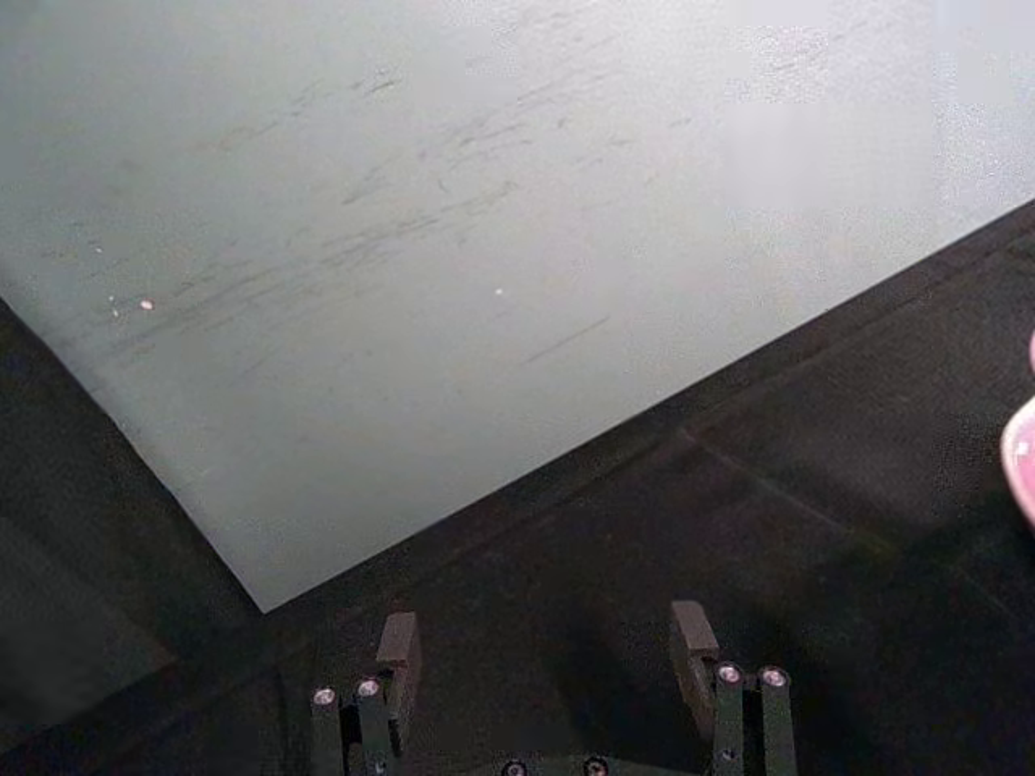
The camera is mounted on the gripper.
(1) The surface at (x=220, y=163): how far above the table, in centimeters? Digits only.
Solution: 19.8
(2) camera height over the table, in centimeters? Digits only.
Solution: 27.9
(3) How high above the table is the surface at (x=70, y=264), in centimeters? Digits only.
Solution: 16.3
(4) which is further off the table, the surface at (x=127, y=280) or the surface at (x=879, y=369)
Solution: surface at (x=127, y=280)
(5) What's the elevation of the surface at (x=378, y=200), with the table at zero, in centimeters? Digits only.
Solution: 11.9
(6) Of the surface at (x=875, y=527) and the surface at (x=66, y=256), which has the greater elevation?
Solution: surface at (x=66, y=256)
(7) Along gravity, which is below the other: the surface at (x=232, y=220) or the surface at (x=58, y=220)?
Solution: surface at (x=232, y=220)
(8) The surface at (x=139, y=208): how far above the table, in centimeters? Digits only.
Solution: 18.6
